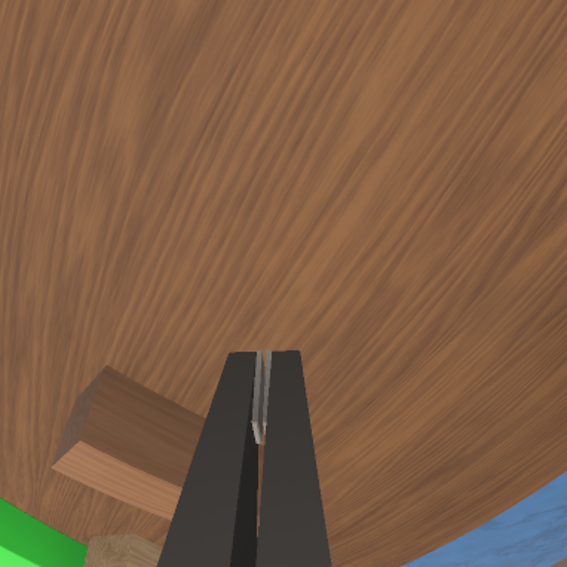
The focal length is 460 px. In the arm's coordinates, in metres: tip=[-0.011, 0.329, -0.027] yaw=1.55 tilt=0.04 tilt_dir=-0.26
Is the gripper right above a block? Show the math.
Block: pixel (131, 443)
Spot straight below the gripper: (271, 268)
Error right in the picture ≈ -0.054 m
Error up in the picture ≈ -0.056 m
Picture right, in the arm's axes = (cos(yaw), sin(yaw)) = (cos(1.55), sin(1.55)) = (0.021, 1.000)
Picture up, in the arm's axes = (-sin(yaw), cos(yaw)) = (-1.000, 0.021)
Move = error right * picture right + error up * picture up = -0.054 * (0.021, 1.000) + (-0.056) * (-1.000, 0.021) = (0.055, -0.055) m
Target = tip + move = (-0.011, 0.329) + (0.055, -0.055) = (0.044, 0.274) m
Length of the move = sqrt(0.055^2 + (-0.055)^2) = 0.078 m
Lined up (within 0.02 m)? 0.078 >= 0.02, so no
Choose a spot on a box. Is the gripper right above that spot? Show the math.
Box: pixel (5, 538)
Spot straight below the gripper: (271, 268)
Error right in the picture ≈ -0.212 m
Error up in the picture ≈ -0.215 m
Picture right, in the arm's axes = (cos(yaw), sin(yaw)) = (cos(1.55), sin(1.55)) = (0.021, 1.000)
Picture up, in the arm's axes = (-sin(yaw), cos(yaw)) = (-1.000, 0.021)
Move = error right * picture right + error up * picture up = -0.212 * (0.021, 1.000) + (-0.215) * (-1.000, 0.021) = (0.211, -0.217) m
Target = tip + move = (-0.011, 0.329) + (0.211, -0.217) = (0.200, 0.112) m
Length of the move = sqrt(0.211^2 + (-0.217)^2) = 0.303 m
Lined up (within 0.02 m)? 0.303 >= 0.02, so no
